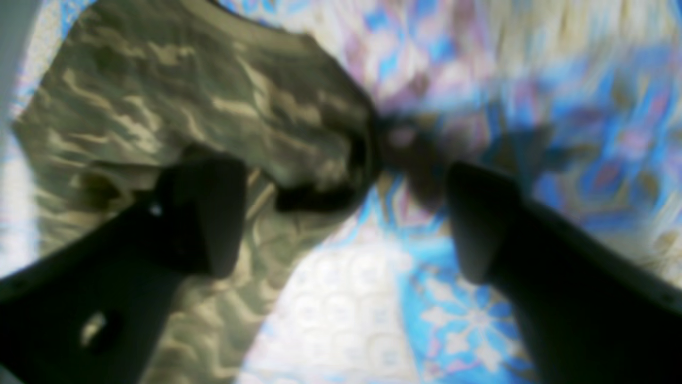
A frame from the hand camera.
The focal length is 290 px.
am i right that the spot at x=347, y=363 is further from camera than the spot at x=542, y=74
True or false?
true

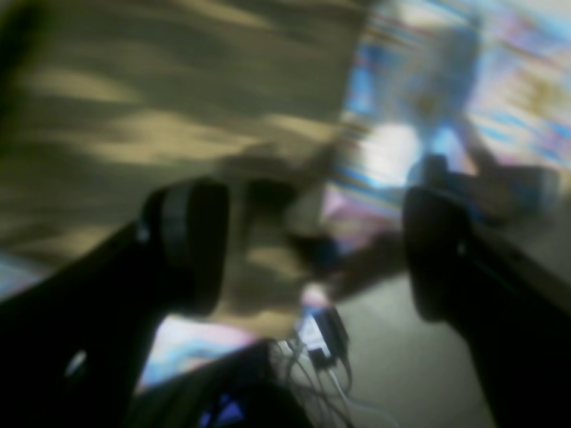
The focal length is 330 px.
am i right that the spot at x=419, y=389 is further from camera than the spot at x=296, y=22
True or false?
true

